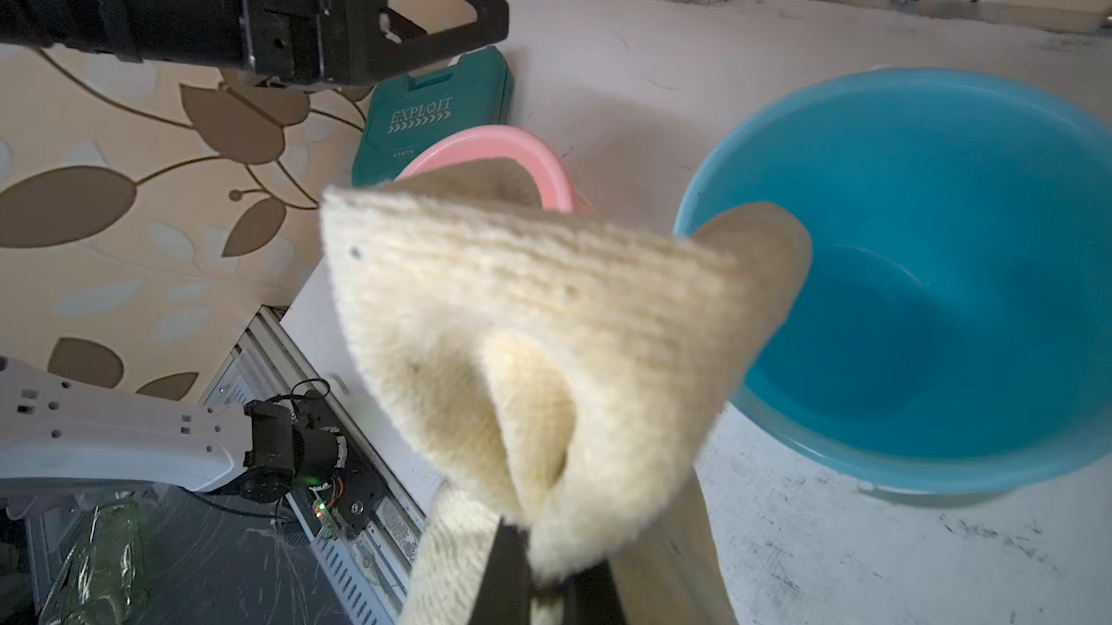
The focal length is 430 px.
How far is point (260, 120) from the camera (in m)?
0.614
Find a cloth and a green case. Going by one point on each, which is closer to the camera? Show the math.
Cloth: pixel (557, 343), depth ~ 5.4 cm
Green case: pixel (425, 109), depth ~ 62.9 cm
Depths: 5.4 < 62.9
Closer to the camera: cloth
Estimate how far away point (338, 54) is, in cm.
18.9
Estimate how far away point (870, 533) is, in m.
0.328
